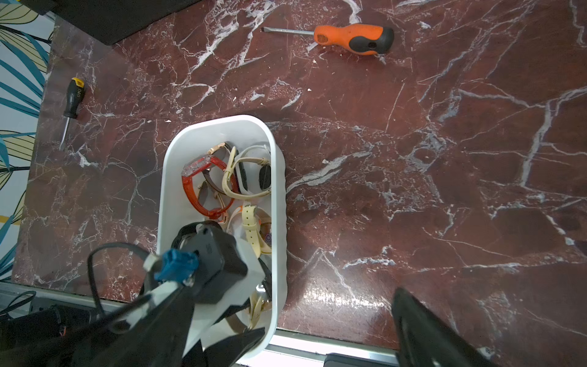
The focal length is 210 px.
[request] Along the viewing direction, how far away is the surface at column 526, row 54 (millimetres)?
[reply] 215 millimetres.
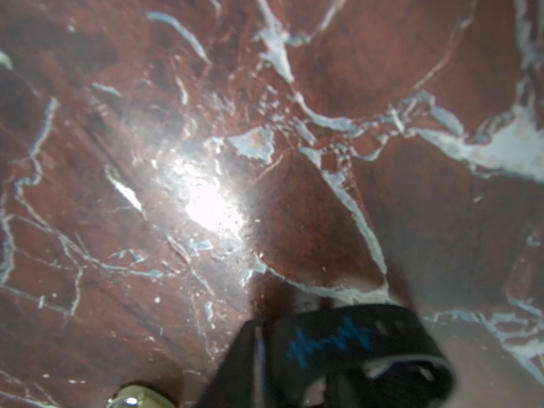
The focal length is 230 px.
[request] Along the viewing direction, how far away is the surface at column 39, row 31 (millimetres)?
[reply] 67 millimetres.
